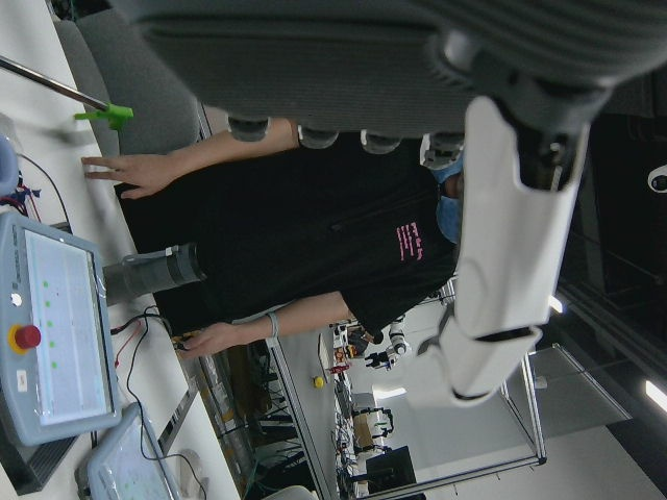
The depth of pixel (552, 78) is 8.4 cm.
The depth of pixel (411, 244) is 138.6 cm.
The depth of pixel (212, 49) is 9.6 cm.
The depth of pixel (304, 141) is 17.4 cm.
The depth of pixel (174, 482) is 100.6 cm.
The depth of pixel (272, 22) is 8.9 cm.
